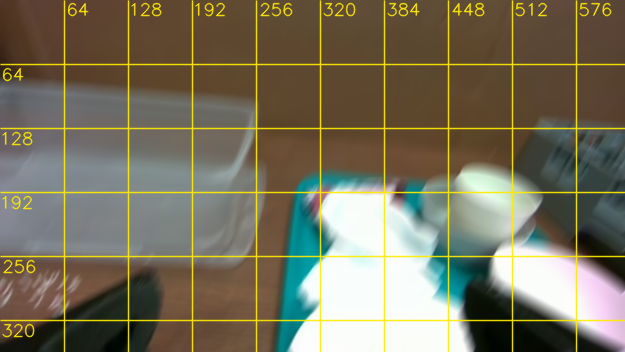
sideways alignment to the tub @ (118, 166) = Left by 15.7 centimeters
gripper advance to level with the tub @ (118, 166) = 16.1 centimeters
